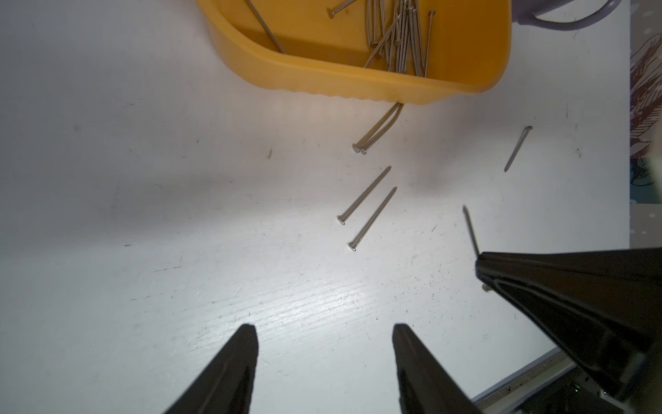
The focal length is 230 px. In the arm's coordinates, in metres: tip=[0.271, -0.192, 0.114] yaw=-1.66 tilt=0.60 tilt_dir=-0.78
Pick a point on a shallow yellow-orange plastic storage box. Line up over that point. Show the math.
Shallow yellow-orange plastic storage box: pixel (358, 78)
Spot straight below the gripper: (276, 266)
Offset right in the picture ≈ 0.039 m
Offset up in the picture ≈ 0.121 m
Picture right, in the arm's axes = (cos(yaw), sin(yaw)) = (cos(-1.66), sin(-1.66)) = (-0.089, -0.996)
Picture up, in the arm's axes = (-sin(yaw), cos(yaw)) = (0.996, -0.089)
Move = offset right × picture right + offset up × picture up = 0.039 × (-0.089, -0.996) + 0.121 × (0.996, -0.089) = (0.117, -0.050) m
New position = tip + move = (0.271, -0.192) + (0.117, -0.050) = (0.388, -0.242) m
Distance to move = √(0.117² + (-0.050)²) = 0.127 m
Lined up already (within 0.02 m)? 0.127 ≥ 0.02, so no
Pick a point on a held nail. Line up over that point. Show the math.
Held nail: pixel (469, 229)
Spot straight below the gripper: (276, 266)
Offset right in the picture ≈ 0.230 m
Offset up in the picture ≈ 0.016 m
Picture right, in the arm's axes = (cos(yaw), sin(yaw)) = (cos(-1.66), sin(-1.66)) = (-0.089, -0.996)
Picture up, in the arm's axes = (-sin(yaw), cos(yaw)) = (0.996, -0.089)
Move = offset right × picture right + offset up × picture up = 0.230 × (-0.089, -0.996) + 0.016 × (0.996, -0.089) = (-0.005, -0.231) m
New position = tip + move = (0.271, -0.192) + (-0.005, -0.231) = (0.266, -0.423) m
Distance to move = √((-0.005)² + (-0.231)²) = 0.231 m
Lined up already (within 0.02 m)? 0.231 ≥ 0.02, so no
